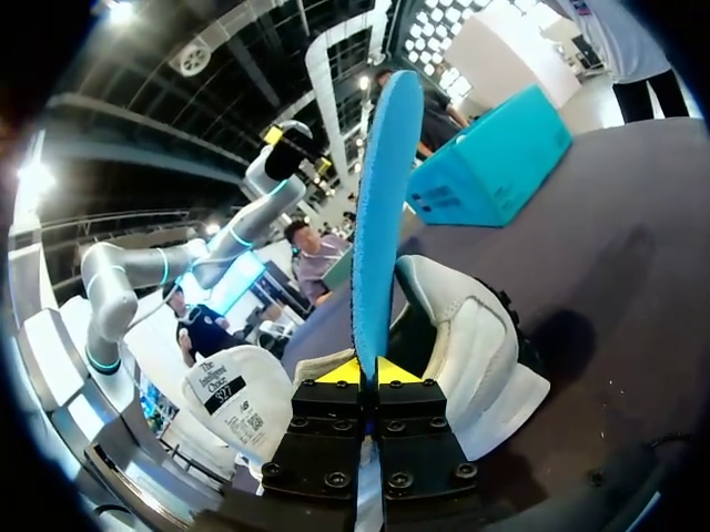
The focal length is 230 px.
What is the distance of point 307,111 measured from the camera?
508.4cm

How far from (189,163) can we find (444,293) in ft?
19.801

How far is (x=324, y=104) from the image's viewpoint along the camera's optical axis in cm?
489.2

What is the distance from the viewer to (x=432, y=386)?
0.082 meters

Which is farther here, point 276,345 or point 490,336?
point 276,345

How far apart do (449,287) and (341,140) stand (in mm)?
7762

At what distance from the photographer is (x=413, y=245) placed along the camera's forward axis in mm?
589

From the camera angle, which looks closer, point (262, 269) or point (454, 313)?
point (454, 313)

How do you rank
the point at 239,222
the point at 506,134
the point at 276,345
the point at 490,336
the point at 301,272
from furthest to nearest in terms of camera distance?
1. the point at 276,345
2. the point at 301,272
3. the point at 239,222
4. the point at 506,134
5. the point at 490,336

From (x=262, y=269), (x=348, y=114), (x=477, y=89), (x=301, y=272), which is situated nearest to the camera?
(x=301, y=272)

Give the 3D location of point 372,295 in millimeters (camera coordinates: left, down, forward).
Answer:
(-1, 9, 94)

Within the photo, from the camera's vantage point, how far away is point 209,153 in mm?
4128

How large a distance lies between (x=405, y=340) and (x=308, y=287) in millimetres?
1721

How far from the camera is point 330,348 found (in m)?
0.467

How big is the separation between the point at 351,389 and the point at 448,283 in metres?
0.070

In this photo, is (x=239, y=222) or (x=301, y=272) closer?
(x=239, y=222)

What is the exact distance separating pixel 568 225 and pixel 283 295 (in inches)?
196.36

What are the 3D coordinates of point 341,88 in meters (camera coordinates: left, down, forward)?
(0.798, -5.002, 4.850)

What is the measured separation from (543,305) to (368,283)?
16.4cm

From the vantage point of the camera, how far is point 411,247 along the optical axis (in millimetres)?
589

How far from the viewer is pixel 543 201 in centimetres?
25.8

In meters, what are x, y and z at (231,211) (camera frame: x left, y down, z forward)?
(4.064, -1.790, 5.790)

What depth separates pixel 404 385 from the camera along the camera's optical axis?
84 millimetres
